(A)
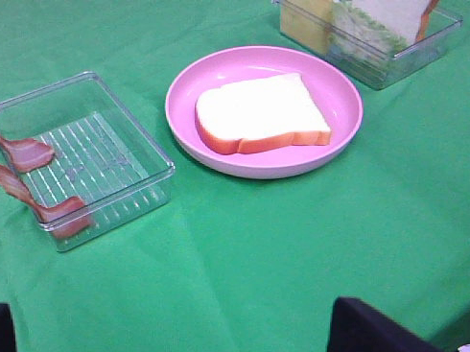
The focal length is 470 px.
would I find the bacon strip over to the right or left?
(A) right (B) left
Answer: B
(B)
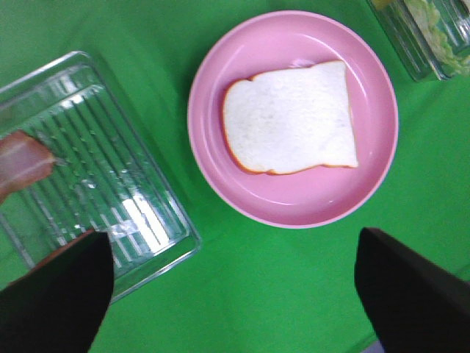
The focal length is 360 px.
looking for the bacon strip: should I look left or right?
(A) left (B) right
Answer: A
